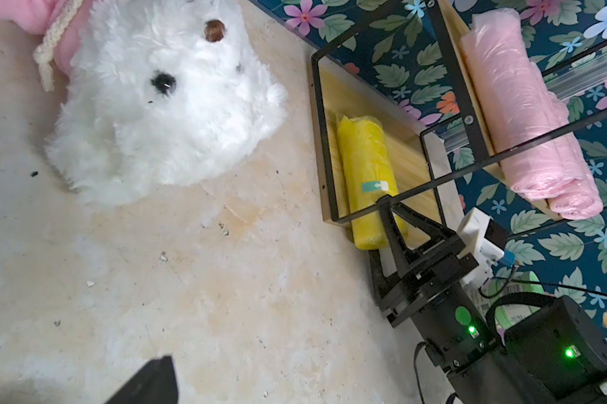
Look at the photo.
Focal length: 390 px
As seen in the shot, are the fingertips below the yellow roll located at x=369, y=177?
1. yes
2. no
1. yes
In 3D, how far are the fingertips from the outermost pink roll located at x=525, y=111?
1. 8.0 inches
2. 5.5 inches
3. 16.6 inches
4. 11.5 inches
4. 11.5 inches
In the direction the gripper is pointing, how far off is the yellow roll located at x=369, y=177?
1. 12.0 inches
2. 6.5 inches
1. 12.0 inches
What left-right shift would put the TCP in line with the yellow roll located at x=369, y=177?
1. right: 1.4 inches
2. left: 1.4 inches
1. right: 1.4 inches
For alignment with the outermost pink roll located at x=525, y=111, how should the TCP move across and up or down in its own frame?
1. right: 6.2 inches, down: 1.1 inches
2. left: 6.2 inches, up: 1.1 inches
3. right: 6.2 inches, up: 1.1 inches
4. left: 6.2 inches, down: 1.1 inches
1. right: 6.2 inches, down: 1.1 inches
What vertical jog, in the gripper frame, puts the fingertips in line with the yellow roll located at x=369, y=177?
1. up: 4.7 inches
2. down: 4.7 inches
2. down: 4.7 inches
